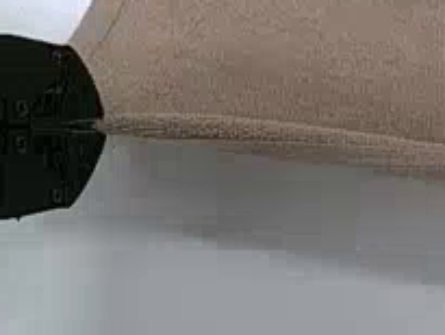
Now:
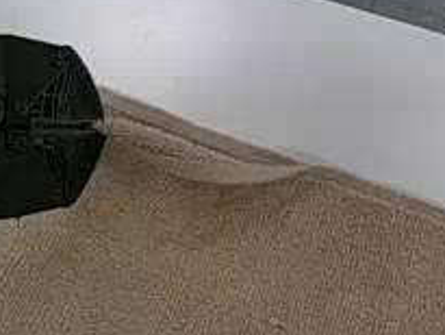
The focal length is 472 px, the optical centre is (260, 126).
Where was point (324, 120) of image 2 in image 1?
out of view
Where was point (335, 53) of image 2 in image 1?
out of view
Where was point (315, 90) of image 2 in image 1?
out of view
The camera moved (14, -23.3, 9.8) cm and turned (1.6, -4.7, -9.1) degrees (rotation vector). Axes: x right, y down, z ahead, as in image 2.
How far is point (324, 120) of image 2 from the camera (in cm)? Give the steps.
Match in image 1: out of view, so can't triangulate
Estimated depth ≈ 26.0 cm
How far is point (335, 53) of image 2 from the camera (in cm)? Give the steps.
Match in image 1: out of view, so can't triangulate
Estimated depth ≈ 27.8 cm
